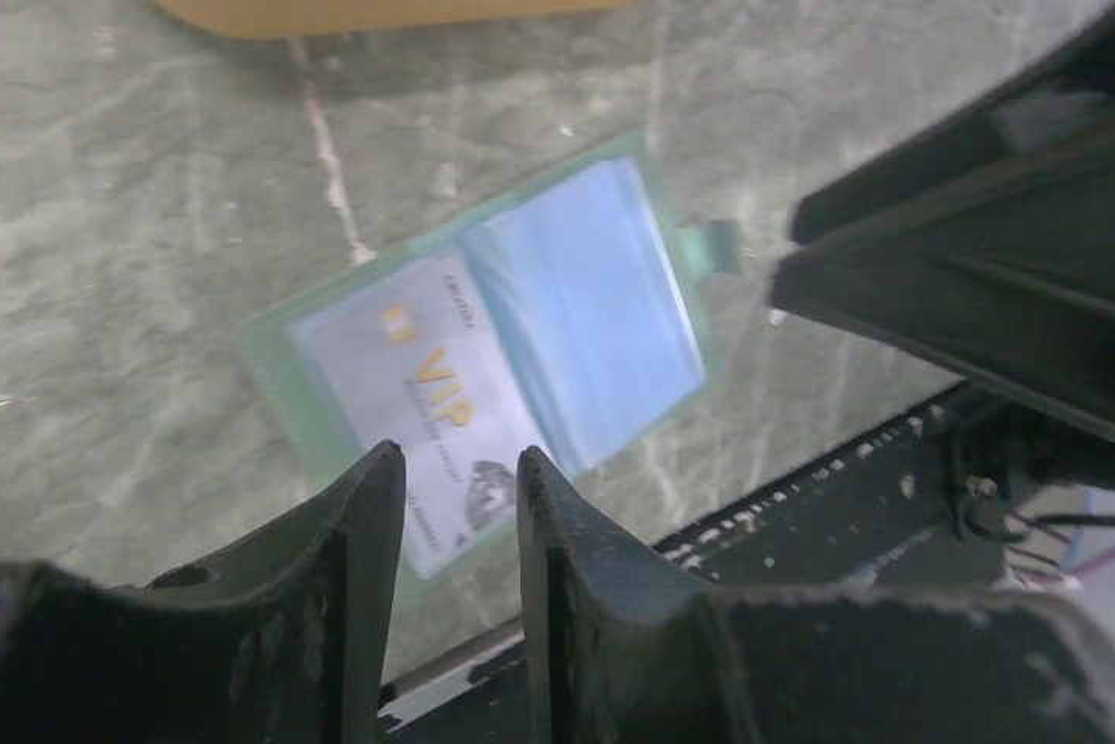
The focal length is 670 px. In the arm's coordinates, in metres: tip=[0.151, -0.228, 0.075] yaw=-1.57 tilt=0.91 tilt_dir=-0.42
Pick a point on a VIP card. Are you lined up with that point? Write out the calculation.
VIP card: at (415, 394)
Going straight down, the gripper lands at: (376, 419)
Gap right in the image ≈ 0.012 m
Gap up in the image ≈ 0.007 m
Image right, in the arm's axes = (cos(yaw), sin(yaw)) = (cos(-1.57), sin(-1.57)) = (0.001, -1.000)
Image up, in the arm's axes = (-sin(yaw), cos(yaw)) = (1.000, 0.001)
Move = gap right × image right + gap up × image up = 0.012 × (0.001, -1.000) + 0.007 × (1.000, 0.001) = (0.007, -0.012) m
Goal = tip + move = (0.151, -0.228) + (0.007, -0.012) = (0.158, -0.240) m
Distance to move = √(0.007² + (-0.012)²) = 0.014 m
Lined up (within 0.02 m)? 0.014 < 0.02, so yes
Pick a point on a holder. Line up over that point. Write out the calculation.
Holder: at (609, 310)
Going straight down, the gripper lands at: (376, 419)
Gap right in the image ≈ 0.080 m
Gap up in the image ≈ 0.033 m
Image right, in the arm's axes = (cos(yaw), sin(yaw)) = (cos(-1.57), sin(-1.57)) = (0.001, -1.000)
Image up, in the arm's axes = (-sin(yaw), cos(yaw)) = (1.000, 0.001)
Move = gap right × image right + gap up × image up = 0.080 × (0.001, -1.000) + 0.033 × (1.000, 0.001) = (0.033, -0.080) m
Goal = tip + move = (0.151, -0.228) + (0.033, -0.080) = (0.184, -0.308) m
Distance to move = √(0.033² + (-0.080)²) = 0.087 m
Lined up to begin with (within 0.02 m)? 0.087 ≥ 0.02, so no
